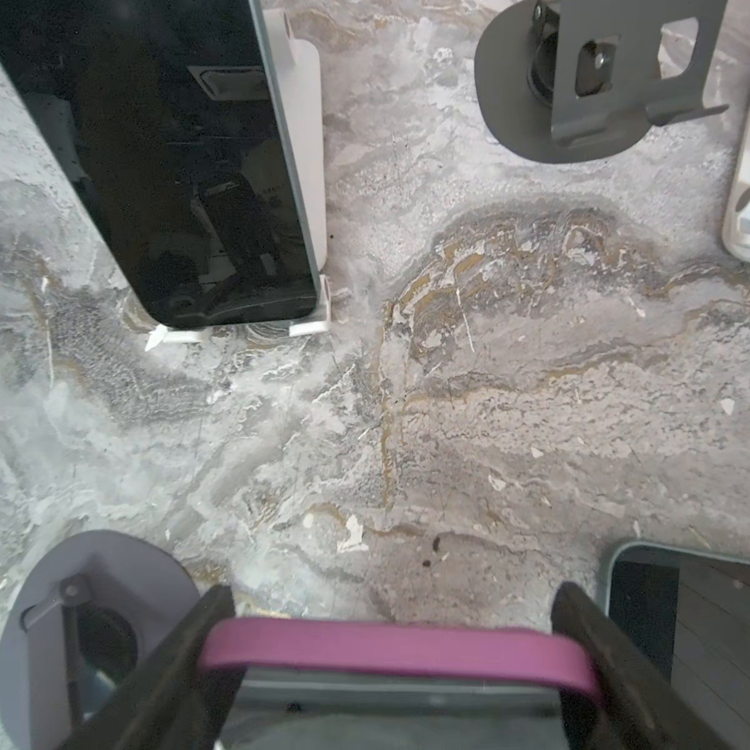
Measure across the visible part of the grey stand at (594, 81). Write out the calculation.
True size: about 9.1 cm
Edges: (475, 81), (705, 81)
Size in pixels = 705 - 475 = 230 px
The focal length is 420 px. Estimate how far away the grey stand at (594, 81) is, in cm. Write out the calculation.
Distance = focal length * true size / size in pixels = 420 * 9.1 / 230 = 16.6 cm
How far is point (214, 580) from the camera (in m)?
0.168
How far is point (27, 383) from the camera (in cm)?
18.8
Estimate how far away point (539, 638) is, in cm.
7.0
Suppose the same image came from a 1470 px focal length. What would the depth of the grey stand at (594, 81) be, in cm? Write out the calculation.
Distance = focal length * true size / size in pixels = 1470 * 9.1 / 230 = 58.2 cm
